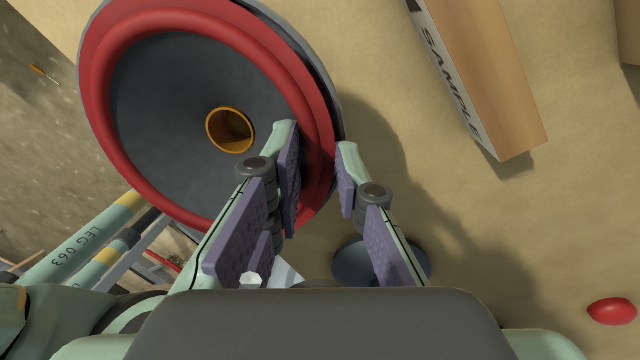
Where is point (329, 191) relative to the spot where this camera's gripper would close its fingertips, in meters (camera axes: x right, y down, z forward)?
(0.008, 0.014, 0.040)

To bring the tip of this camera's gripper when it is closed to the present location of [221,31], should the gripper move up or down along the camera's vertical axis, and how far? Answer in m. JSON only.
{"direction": "up", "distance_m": 0.064}

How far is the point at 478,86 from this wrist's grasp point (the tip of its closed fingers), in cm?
11.4

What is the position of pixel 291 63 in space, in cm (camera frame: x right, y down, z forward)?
(-1.4, -5.7, 11.9)

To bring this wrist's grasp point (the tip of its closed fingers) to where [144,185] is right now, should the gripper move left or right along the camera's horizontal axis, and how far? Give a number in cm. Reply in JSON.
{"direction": "left", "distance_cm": 12.7}

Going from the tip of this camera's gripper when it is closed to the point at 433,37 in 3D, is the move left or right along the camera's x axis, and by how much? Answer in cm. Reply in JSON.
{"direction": "right", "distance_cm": 7.3}

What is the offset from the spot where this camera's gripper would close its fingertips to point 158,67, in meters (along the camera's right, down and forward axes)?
(-0.092, -0.060, 0.008)

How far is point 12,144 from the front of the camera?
1386mm

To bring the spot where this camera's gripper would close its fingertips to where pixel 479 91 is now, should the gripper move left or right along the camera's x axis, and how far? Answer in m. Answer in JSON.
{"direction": "right", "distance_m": 0.101}

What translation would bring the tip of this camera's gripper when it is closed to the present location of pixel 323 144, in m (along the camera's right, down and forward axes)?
(0.004, -0.015, 0.007)

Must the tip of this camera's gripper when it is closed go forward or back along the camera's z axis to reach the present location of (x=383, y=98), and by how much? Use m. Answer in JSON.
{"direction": "forward", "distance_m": 0.085}

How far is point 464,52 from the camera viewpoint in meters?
0.141

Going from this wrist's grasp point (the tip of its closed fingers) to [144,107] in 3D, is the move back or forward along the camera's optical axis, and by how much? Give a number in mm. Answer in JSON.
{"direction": "forward", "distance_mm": 26}

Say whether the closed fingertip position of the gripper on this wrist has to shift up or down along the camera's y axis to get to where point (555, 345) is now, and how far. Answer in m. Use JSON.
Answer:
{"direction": "down", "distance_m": 0.031}

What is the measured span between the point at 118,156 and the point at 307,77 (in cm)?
14.3

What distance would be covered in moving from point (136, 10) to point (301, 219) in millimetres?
146

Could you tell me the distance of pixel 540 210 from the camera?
26.3cm

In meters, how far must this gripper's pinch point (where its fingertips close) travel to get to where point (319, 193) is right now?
0.030

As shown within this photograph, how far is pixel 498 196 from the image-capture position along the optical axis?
0.850 feet

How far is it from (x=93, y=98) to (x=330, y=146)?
0.143 meters
